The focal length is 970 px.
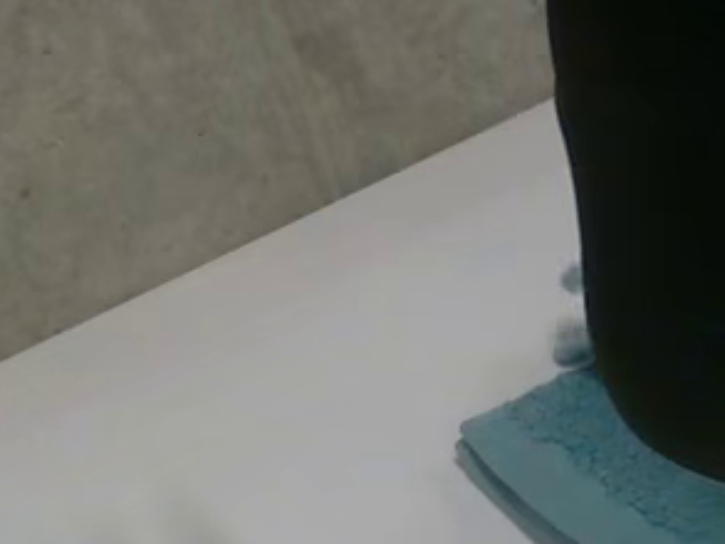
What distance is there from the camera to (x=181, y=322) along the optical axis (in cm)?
60.9

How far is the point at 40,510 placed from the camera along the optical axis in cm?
43.6

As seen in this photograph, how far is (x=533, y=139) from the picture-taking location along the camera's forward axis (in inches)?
28.33

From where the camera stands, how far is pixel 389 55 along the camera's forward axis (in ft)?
2.395

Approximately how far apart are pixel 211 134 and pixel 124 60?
81 mm

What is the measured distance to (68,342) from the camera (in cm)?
63.9

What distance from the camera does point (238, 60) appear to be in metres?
0.683

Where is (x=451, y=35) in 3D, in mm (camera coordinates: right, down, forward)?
(65, -178, 748)

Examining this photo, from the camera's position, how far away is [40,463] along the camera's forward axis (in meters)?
0.480

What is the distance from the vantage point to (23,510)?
1.447 ft

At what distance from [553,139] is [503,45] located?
0.337ft

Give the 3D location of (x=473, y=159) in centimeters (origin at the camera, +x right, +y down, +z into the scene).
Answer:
(7.8, -8.1, 72.1)

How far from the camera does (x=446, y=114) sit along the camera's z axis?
75.7 centimetres

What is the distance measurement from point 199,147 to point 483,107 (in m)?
0.227

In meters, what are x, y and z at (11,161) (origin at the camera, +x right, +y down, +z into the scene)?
(-0.237, -0.075, 0.630)
